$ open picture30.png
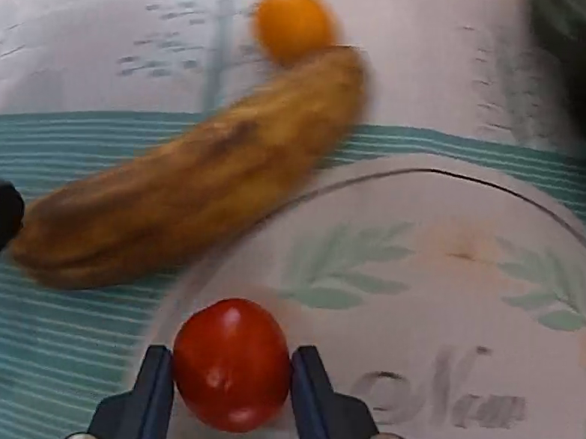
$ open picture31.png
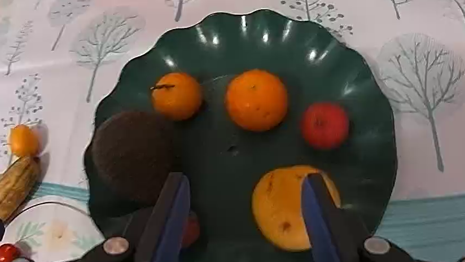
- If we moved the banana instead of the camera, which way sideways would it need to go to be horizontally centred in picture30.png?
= right
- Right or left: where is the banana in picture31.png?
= left
